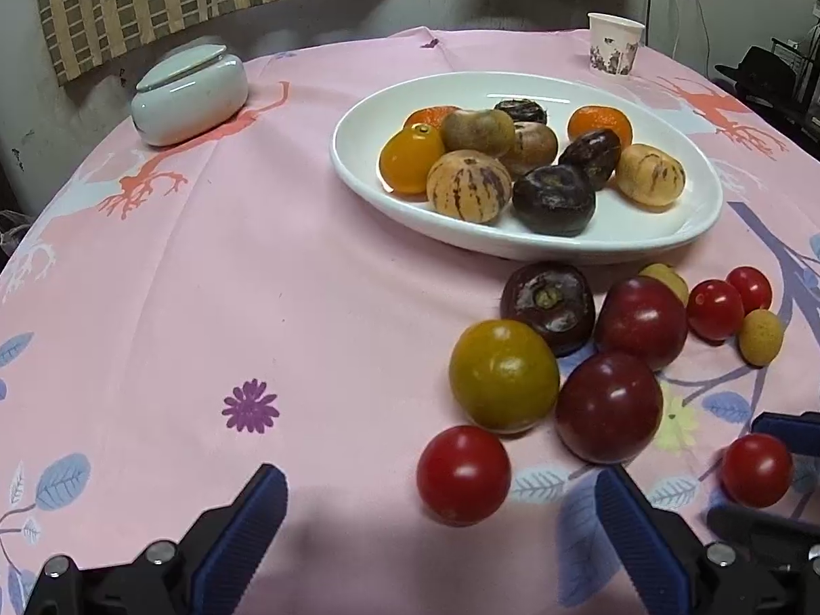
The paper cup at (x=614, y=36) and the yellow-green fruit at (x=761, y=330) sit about 419 mm from each other.
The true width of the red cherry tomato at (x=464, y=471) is 30 mm.
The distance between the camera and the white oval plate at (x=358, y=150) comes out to 244 mm.
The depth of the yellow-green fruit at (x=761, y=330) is 156 mm.
